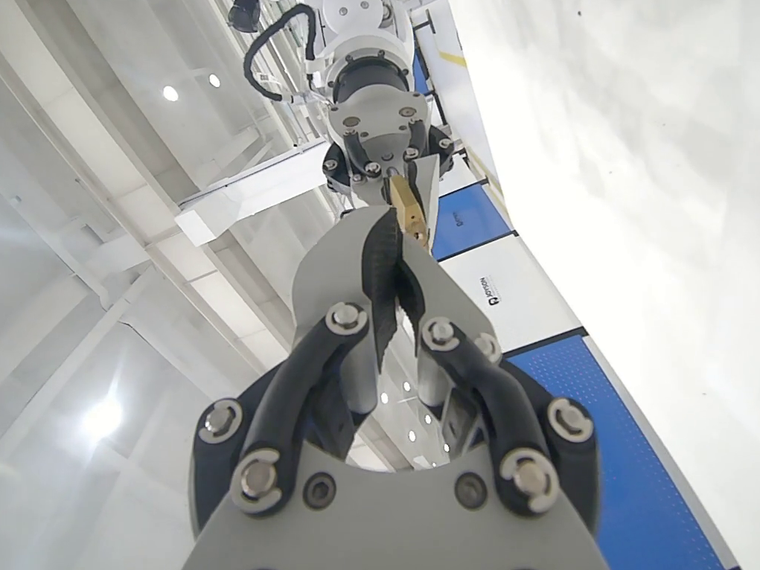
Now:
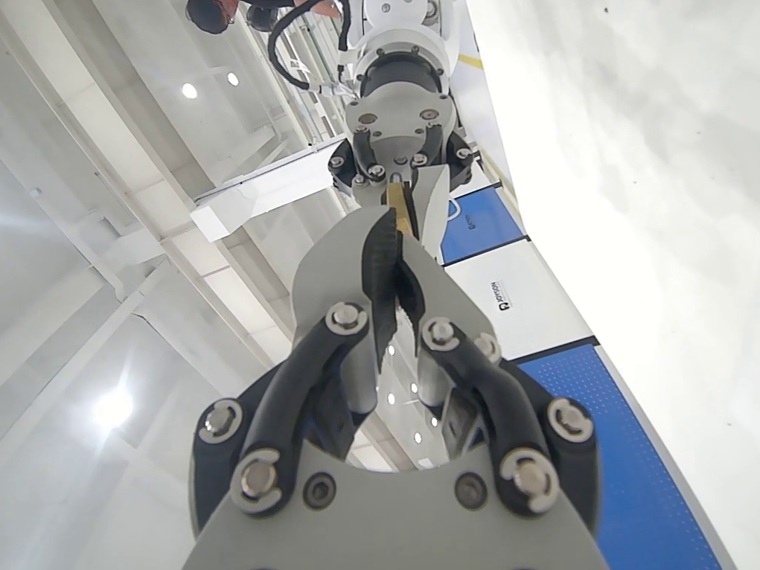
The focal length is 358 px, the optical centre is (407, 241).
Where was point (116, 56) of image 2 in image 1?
[94, 60]
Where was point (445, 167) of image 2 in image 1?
[437, 157]
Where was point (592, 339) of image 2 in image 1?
[581, 330]
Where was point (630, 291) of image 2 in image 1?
[610, 277]
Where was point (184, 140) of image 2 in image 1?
[167, 143]
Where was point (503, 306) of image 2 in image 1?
[493, 301]
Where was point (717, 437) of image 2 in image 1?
[695, 410]
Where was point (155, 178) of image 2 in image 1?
[138, 183]
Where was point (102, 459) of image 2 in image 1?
[92, 470]
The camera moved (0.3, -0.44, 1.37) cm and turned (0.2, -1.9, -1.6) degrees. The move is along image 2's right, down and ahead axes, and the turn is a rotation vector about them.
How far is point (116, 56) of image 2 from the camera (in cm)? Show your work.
In image 1: (94, 60)
Lens distortion: too large to triangulate
Depth: about 332.9 cm
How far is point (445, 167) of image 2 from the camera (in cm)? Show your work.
In image 1: (437, 157)
Lens distortion: small
With the camera's turn undone = (437, 157) rotated by (-0.2, 1.9, 1.6) degrees = (451, 159)
Disparity in y = 159 - 167 = -8 px, too small to triangulate
Depth: about 18.4 cm
